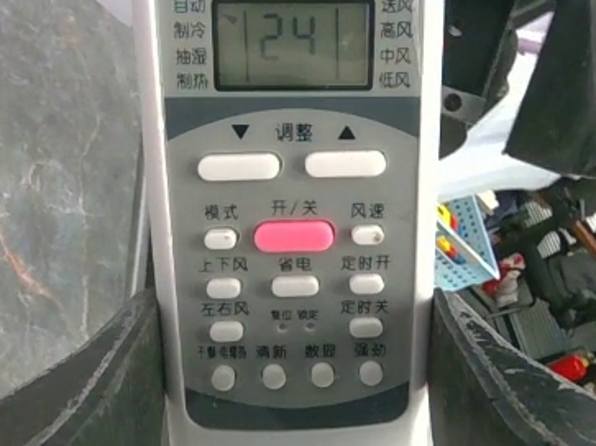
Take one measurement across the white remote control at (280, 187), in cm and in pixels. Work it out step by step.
Actual size: about 5.1 cm
Opposite edges: (147, 190), (435, 185)
Apparent size = sqrt((435 - 147)^2 + (190 - 185)^2) = 288 px
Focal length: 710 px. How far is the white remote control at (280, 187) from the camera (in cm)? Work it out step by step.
Depth = focal length * actual size / apparent size = 710 * 5.1 / 288 = 12.6 cm
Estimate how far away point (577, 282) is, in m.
3.87
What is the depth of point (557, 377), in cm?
9.5
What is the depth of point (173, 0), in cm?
11.8
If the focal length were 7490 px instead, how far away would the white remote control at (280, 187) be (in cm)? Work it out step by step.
Depth = focal length * actual size / apparent size = 7490 * 5.1 / 288 = 132.6 cm
